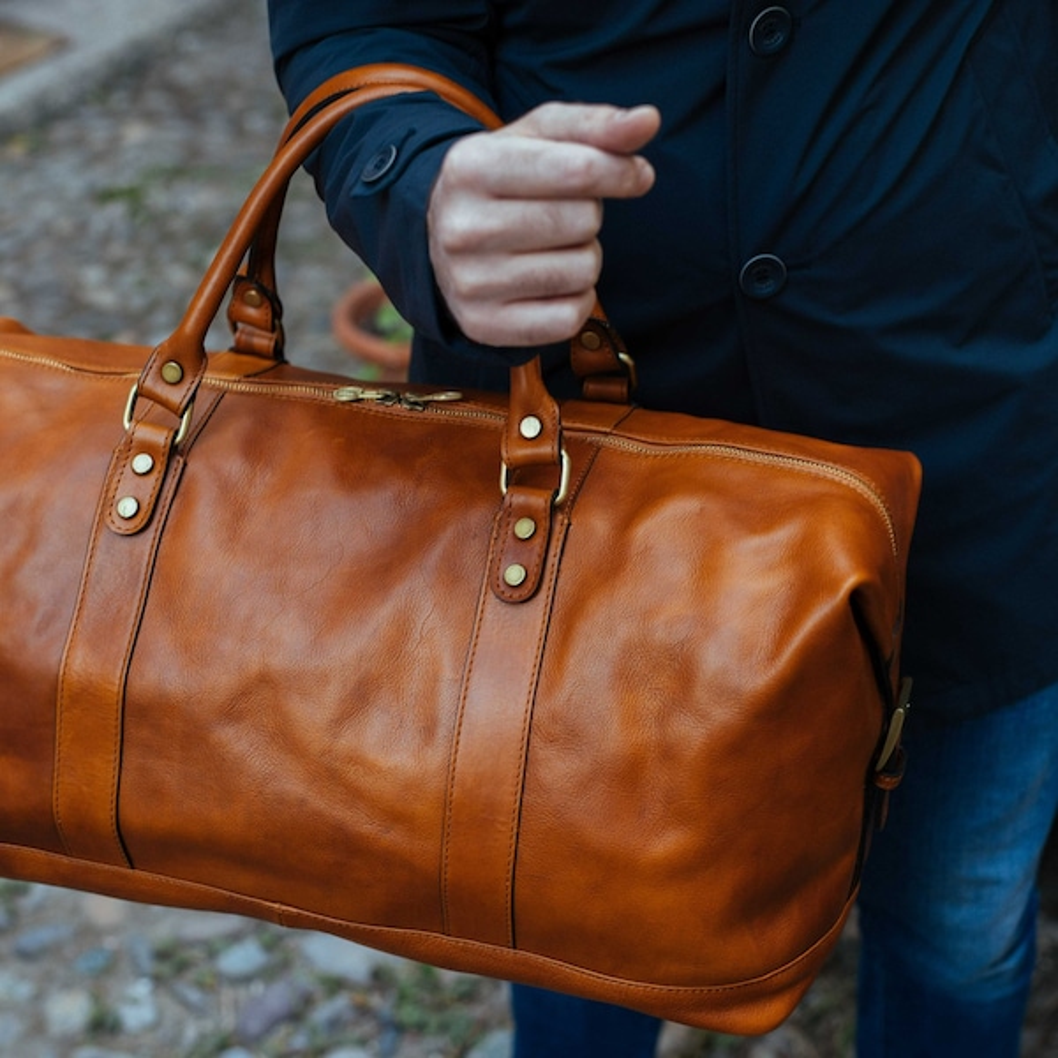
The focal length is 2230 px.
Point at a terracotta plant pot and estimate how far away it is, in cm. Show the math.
Position in the image: (369, 332)
Edge pixels: (348, 290), (397, 379)
Apparent size = sqrt((397 - 348)^2 + (379 - 290)^2) = 102 px
Physical size: about 11.5 cm
Depth = focal length * physical size / apparent size = 2230 * 11.5 / 102 = 251.4 cm
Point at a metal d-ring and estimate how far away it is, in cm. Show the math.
Position in the image: (182, 418)
Edge pixels: (126, 402), (189, 427)
Apparent size = sqrt((189 - 126)^2 + (427 - 402)^2) = 68 px
Physical size: about 3.2 cm
Depth = focal length * physical size / apparent size = 2230 * 3.2 / 68 = 104.9 cm
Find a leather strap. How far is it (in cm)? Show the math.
Position in the image: (106, 667)
Edge pixels: (71, 854), (149, 424)
Apparent size = sqrt((149 - 71)^2 + (854 - 424)^2) = 437 px
Physical size: about 20.7 cm
Depth = focal length * physical size / apparent size = 2230 * 20.7 / 437 = 105.6 cm
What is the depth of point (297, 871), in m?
1.05
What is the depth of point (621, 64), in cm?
102.2
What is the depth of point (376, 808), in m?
1.02
